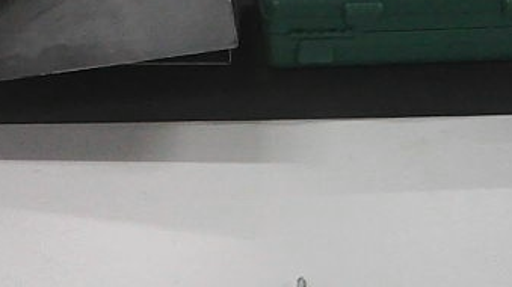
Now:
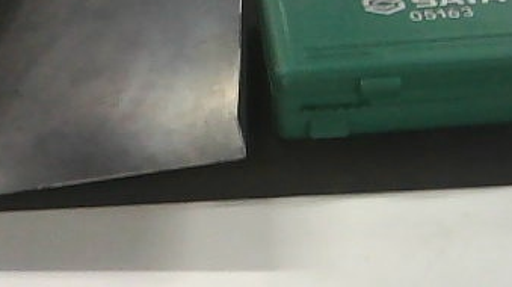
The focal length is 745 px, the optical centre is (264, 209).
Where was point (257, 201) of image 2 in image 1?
[247, 121]
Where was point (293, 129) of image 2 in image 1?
[283, 54]
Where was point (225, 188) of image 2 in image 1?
[217, 107]
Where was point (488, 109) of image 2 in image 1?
[464, 43]
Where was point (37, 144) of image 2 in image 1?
[41, 54]
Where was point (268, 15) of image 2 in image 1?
out of view
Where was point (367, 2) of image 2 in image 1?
out of view
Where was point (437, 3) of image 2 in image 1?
out of view
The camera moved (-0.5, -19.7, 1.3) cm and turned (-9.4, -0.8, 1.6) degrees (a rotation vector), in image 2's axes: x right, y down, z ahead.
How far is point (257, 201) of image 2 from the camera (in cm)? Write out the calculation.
Match in image 1: (247, 121)
Lens distortion: small
Without the rotation = (247, 121) rotated by (9.4, 0.8, -1.6) degrees = (253, -6)
Shift in y = -6 - 201 = -207 px
Pixels from centre = -6 - 209 = -215 px
Depth = (focal length * move down - pixels from centre * move ahead) / shift = (745 * (-19.7) - (-215) * 1.3) / (-207) = (-14676.5 - (-279.5)) / (-207) = -14397 / (-207) = 69.6 cm
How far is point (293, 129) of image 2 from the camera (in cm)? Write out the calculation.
Match in image 1: (283, 54)
Lens distortion: small
Without the rotation = (283, 54) rotated by (9.4, 0.8, -1.6) degrees = (288, -80)
Shift in y = -80 - 129 = -209 px
Pixels from centre = -80 - 209 = -289 px
Depth = (focal length * move down - pixels from centre * move ahead) / shift = (745 * (-19.7) - (-289) * 1.3) / (-209) = (-14676.5 - (-375.7)) / (-209) = -14300.8 / (-209) = 68.4 cm
